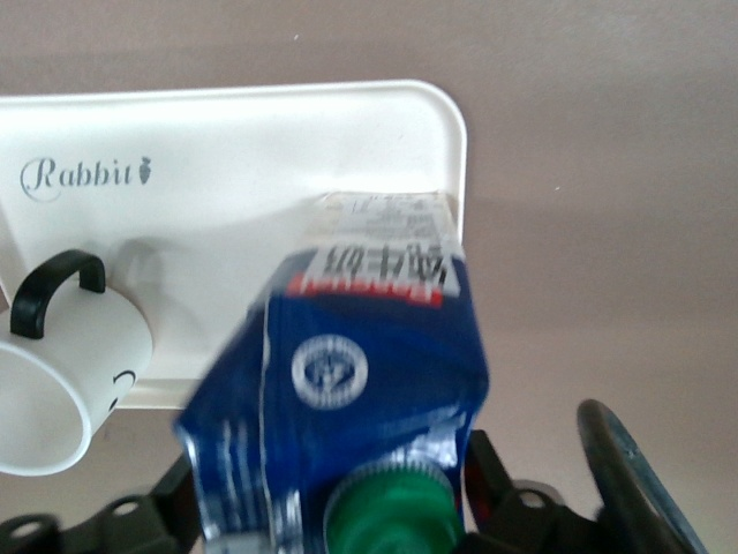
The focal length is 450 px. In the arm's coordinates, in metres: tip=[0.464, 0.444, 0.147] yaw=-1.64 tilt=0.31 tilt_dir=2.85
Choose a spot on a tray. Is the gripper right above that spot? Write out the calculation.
Tray: pixel (190, 189)
Spot straight below the gripper: (368, 277)
Offset right in the picture: about -0.110 m
Offset up in the picture: about 0.060 m
Picture right, in the arm's axes = (cos(yaw), sin(yaw)) = (cos(-1.64), sin(-1.64)) = (-0.069, -0.998)
Picture up, in the arm's axes = (-sin(yaw), cos(yaw)) = (0.998, -0.069)
Move = offset right * picture right + offset up * picture up = -0.110 * (-0.069, -0.998) + 0.060 * (0.998, -0.069) = (0.067, 0.106) m
Target = tip + move = (0.464, 0.444) + (0.067, 0.106) = (0.531, 0.550) m
Length of the move = sqrt(0.067^2 + 0.106^2) = 0.125 m
Lined up (within 0.02 m)? 0.125 >= 0.02, so no
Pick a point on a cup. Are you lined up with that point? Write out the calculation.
Cup: pixel (77, 346)
Spot straight below the gripper: (368, 277)
Offset right in the picture: about -0.166 m
Offset up in the picture: about -0.019 m
Picture right, in the arm's axes = (cos(yaw), sin(yaw)) = (cos(-1.64), sin(-1.64)) = (-0.069, -0.998)
Picture up, in the arm's axes = (-sin(yaw), cos(yaw)) = (0.998, -0.069)
Move = offset right * picture right + offset up * picture up = -0.166 * (-0.069, -0.998) + (-0.019) * (0.998, -0.069) = (-0.008, 0.167) m
Target = tip + move = (0.464, 0.444) + (-0.008, 0.167) = (0.456, 0.611) m
Length of the move = sqrt((-0.008)^2 + 0.167^2) = 0.167 m
Lined up (within 0.02 m)? 0.167 >= 0.02, so no
